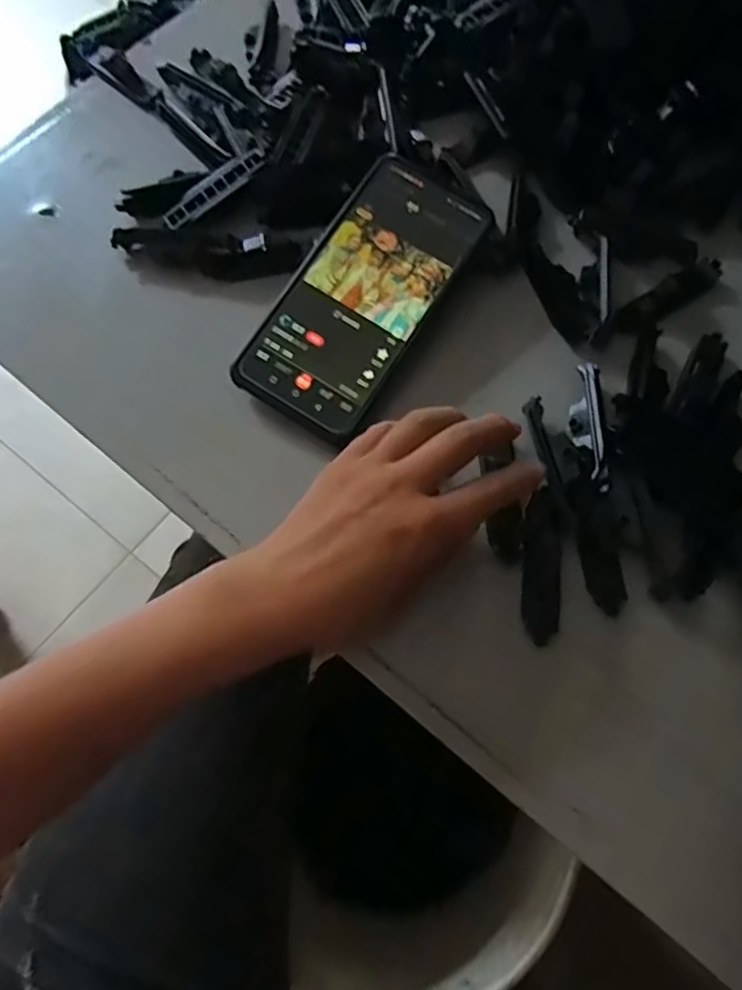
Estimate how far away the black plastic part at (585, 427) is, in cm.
33.4
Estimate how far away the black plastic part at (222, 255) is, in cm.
37.6
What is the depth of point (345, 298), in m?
0.351
